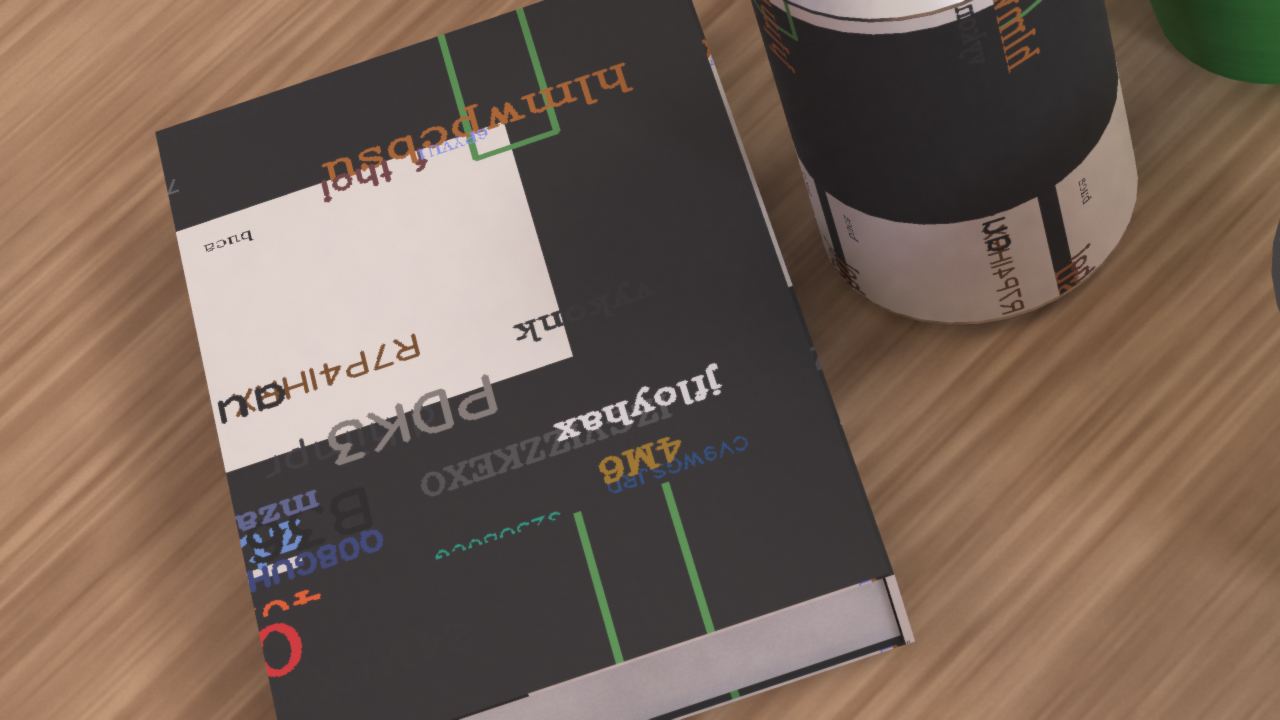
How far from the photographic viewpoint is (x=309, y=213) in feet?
2.90

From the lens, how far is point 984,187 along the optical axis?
2.664 feet

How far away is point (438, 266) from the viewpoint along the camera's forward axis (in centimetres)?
86.5

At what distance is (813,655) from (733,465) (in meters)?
0.04

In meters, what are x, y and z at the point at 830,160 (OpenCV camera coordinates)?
(0.041, -0.043, 0.820)

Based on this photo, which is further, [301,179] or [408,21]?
[408,21]

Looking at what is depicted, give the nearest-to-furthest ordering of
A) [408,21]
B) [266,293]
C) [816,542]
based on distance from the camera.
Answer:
[816,542]
[266,293]
[408,21]

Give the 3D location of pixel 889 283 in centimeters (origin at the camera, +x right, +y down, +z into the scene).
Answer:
(5.6, -1.7, 84.5)

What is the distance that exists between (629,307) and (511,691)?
0.10 metres

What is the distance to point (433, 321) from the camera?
0.85 m

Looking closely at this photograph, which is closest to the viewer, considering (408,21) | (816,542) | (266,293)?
(816,542)

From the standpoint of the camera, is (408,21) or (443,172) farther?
(408,21)

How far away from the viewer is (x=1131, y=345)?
33.03 inches

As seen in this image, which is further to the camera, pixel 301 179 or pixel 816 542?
pixel 301 179

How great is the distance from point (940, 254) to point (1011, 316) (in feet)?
0.09

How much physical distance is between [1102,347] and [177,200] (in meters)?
0.22

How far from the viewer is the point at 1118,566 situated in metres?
0.80

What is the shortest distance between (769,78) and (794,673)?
6.84 inches

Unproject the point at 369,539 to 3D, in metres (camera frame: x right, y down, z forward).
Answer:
(-0.059, 0.039, 0.820)

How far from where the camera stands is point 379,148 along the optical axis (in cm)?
89.2

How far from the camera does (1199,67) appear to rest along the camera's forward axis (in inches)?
34.82

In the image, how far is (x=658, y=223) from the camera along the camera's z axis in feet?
2.81

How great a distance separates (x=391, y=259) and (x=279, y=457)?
0.191 ft
